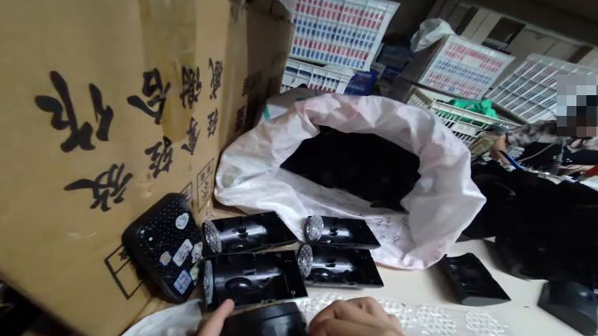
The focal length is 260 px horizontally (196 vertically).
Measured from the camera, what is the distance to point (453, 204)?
1.272 feet

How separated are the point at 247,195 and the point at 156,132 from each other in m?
0.233

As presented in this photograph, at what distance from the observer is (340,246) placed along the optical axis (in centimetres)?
36.2

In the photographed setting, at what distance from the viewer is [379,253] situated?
16.22 inches

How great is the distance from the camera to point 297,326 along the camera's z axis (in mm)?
196

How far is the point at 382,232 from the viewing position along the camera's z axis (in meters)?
0.454

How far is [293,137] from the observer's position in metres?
0.373

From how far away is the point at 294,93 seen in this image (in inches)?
19.13

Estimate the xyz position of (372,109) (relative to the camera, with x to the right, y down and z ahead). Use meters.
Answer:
(0.093, -0.093, 0.353)

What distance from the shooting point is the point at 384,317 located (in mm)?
180

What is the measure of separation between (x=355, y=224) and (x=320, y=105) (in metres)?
0.259

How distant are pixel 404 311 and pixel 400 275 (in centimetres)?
7.6

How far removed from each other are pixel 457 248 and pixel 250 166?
47.6 cm

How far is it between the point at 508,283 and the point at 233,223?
1.673 ft

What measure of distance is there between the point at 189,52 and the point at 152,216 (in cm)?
16.0

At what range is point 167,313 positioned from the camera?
0.226 meters

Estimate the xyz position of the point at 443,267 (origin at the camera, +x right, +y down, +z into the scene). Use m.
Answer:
(0.239, 0.217, 0.394)

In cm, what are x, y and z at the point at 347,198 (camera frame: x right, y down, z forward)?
(10.7, 9.0, 56.0)
